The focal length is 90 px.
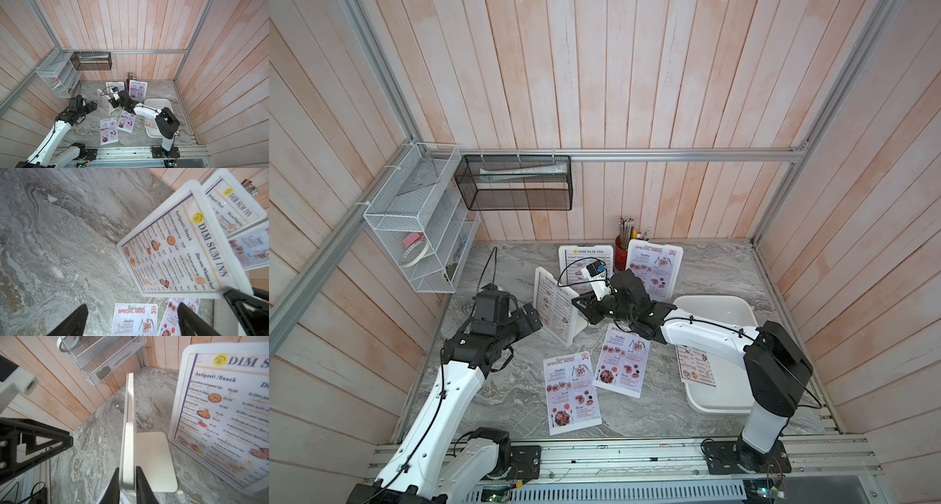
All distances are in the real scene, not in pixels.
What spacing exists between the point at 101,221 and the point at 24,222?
0.550 ft

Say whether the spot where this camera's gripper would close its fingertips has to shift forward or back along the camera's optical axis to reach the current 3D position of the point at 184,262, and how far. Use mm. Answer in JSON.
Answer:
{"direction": "forward", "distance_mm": 70}

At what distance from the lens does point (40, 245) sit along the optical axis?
0.217 metres

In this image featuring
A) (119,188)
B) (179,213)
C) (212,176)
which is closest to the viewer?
(179,213)

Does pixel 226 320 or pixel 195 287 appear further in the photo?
pixel 226 320

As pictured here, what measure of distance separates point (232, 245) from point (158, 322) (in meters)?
0.329

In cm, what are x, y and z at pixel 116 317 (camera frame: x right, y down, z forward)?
(-4.2, 15.7, 24.8)

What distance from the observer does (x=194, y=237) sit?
0.471 feet

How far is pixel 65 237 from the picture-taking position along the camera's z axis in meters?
0.238

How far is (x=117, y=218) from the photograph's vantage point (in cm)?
30.0

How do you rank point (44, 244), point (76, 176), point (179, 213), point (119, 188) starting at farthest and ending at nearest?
point (119, 188), point (76, 176), point (44, 244), point (179, 213)

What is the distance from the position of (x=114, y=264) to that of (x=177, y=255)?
0.553 ft

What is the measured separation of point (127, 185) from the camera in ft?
1.108

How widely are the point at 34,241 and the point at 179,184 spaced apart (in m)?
0.565

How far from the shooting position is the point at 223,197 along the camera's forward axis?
18.8 centimetres

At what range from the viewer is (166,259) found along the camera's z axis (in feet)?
0.616

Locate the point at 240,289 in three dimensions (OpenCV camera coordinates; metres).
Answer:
(0.145, 0.045, 0.125)

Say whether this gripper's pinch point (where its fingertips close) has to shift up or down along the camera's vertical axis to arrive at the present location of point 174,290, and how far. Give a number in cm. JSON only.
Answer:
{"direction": "down", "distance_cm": 2.3}

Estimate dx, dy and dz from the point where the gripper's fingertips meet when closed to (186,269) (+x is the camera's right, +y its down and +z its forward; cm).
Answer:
(9.7, -2.4, 7.3)

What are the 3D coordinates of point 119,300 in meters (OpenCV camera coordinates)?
(-0.035, 0.121, 0.259)

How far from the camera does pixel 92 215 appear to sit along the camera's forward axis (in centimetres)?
27.3

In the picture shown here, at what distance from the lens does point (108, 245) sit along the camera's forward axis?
0.275 meters

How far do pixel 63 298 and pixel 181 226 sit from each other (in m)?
0.280

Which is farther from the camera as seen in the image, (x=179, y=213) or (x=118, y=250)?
(x=118, y=250)

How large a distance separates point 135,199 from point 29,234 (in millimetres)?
311

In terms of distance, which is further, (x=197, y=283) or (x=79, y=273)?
(x=79, y=273)

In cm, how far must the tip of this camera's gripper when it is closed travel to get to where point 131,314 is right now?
20.1
